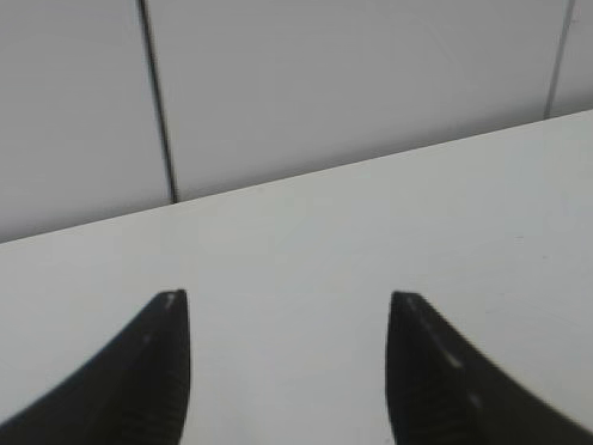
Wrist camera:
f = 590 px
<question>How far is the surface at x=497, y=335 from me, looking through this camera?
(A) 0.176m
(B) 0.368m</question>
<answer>(B) 0.368m</answer>
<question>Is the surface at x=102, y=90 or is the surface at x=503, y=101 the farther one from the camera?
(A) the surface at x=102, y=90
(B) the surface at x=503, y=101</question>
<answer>(B) the surface at x=503, y=101</answer>
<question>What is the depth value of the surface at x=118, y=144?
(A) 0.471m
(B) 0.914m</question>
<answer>(A) 0.471m</answer>
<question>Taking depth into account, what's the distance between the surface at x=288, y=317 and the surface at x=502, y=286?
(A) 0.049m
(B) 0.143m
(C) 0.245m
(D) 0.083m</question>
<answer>(B) 0.143m</answer>
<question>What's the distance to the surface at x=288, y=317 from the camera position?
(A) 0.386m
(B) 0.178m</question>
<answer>(A) 0.386m</answer>
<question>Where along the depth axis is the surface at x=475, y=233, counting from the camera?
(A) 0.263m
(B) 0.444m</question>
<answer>(B) 0.444m</answer>
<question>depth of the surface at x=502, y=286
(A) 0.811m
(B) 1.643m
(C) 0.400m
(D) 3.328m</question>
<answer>(C) 0.400m</answer>
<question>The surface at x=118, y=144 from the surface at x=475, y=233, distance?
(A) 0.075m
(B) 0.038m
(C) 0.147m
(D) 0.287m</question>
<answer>(D) 0.287m</answer>
